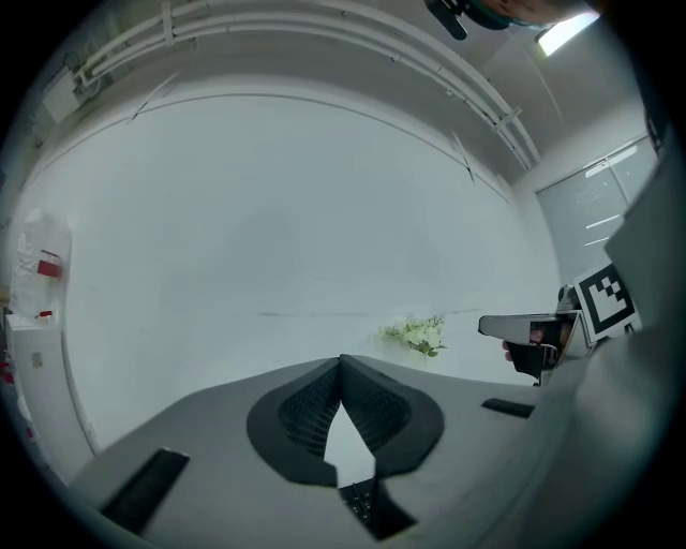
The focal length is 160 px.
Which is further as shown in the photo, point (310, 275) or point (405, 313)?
point (405, 313)

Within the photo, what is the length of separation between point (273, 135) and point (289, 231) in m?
0.50

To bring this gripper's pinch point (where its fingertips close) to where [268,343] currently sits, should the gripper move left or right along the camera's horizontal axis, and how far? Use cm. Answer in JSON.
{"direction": "left", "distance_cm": 22.5}

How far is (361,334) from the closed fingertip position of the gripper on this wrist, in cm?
42.7

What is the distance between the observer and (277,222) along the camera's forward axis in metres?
0.50

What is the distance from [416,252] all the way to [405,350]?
394mm

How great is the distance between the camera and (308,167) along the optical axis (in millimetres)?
570

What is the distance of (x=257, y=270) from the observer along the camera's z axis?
0.45m

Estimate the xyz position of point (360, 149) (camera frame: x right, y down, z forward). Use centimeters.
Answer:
(8.4, -61.8, 67.7)

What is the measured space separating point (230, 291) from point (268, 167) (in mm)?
473

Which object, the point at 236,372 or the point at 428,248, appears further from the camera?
the point at 428,248

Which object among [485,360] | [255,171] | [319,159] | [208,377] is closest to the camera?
[208,377]

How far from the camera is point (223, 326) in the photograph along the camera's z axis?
15.50 inches

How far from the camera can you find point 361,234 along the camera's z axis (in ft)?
1.91

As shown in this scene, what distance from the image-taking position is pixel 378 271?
0.57 meters

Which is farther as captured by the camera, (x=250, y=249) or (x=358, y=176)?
(x=358, y=176)

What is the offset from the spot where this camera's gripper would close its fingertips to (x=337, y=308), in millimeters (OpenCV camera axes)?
(-29, 52, 393)

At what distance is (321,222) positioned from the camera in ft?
1.78

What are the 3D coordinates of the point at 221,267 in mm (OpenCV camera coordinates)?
(-369, -23, 421)

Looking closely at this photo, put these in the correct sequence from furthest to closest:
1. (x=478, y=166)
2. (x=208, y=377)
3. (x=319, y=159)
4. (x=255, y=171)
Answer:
1. (x=478, y=166)
2. (x=319, y=159)
3. (x=255, y=171)
4. (x=208, y=377)

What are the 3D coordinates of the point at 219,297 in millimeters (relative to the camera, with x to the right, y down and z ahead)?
(-365, 66, 405)

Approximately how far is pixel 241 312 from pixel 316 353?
0.25m

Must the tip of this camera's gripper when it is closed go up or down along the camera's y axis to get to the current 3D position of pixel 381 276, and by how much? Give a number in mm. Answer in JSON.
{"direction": "up", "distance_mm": 50}

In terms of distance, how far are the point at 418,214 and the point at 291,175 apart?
58.1 cm

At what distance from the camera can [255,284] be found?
444 mm

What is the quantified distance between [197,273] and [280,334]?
315mm

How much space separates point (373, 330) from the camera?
0.52 m
